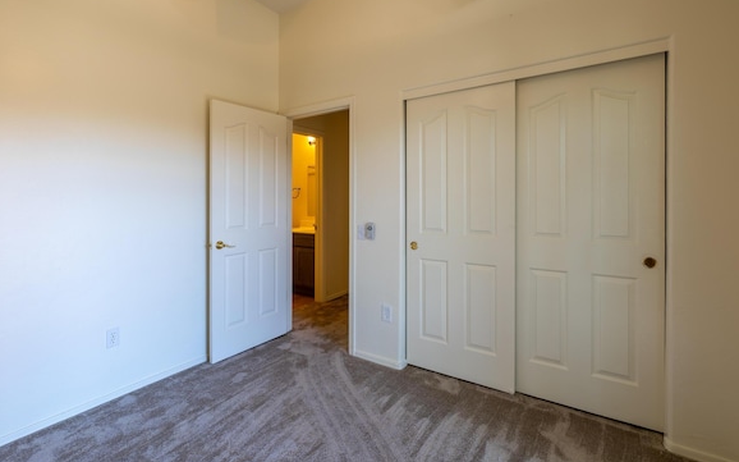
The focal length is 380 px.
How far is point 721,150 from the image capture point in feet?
5.88

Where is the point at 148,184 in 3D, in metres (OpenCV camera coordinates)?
(-1.49, -0.31, 2.51)

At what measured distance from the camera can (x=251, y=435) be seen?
195cm

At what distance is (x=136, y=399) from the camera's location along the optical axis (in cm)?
231

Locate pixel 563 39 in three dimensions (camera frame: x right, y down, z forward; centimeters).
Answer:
(107, -106, 217)

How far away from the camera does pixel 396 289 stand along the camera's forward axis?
282cm

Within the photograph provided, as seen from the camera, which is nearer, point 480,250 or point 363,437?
point 363,437

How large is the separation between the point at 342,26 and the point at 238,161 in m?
1.36

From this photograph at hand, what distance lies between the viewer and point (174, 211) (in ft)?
8.76

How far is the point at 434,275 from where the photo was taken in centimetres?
270

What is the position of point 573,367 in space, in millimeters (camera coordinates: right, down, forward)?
(1197, 808, 2258)

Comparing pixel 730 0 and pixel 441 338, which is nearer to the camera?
pixel 730 0

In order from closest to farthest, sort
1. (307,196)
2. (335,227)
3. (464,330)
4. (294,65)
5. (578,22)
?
(578,22) → (464,330) → (294,65) → (335,227) → (307,196)

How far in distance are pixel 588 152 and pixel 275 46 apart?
2.73 m

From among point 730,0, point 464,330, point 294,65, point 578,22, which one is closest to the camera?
point 730,0

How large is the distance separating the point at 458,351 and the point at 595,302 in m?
0.90

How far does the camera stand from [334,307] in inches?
177

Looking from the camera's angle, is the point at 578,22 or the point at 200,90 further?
the point at 200,90

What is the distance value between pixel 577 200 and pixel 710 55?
83 cm

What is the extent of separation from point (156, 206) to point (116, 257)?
423mm

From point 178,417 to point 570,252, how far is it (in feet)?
8.07

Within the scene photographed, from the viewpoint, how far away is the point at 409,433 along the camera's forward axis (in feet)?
6.57

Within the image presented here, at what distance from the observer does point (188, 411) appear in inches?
85.7
